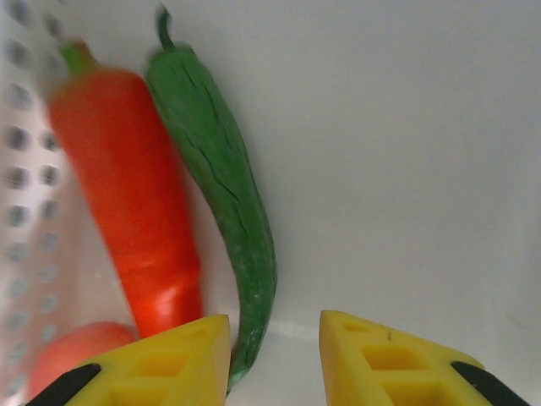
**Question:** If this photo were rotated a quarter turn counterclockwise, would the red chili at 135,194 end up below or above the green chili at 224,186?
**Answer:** Below

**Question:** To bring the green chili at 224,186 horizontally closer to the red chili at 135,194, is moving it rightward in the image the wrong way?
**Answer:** Yes

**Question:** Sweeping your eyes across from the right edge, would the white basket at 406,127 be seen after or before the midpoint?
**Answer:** Before

